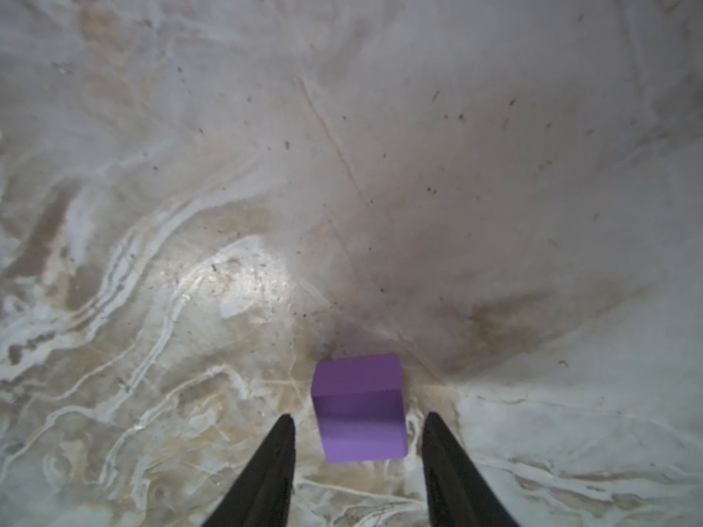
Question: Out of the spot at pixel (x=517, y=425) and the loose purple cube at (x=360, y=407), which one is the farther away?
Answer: The spot at pixel (x=517, y=425).

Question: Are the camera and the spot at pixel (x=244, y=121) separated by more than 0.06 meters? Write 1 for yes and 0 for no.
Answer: 1

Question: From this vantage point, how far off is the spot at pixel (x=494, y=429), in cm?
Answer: 11.6 centimeters.

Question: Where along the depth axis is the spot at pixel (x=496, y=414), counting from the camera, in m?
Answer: 0.113 meters.

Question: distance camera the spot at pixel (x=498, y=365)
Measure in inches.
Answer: 4.1 inches.

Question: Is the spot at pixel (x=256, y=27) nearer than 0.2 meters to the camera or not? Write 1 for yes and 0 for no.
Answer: 1

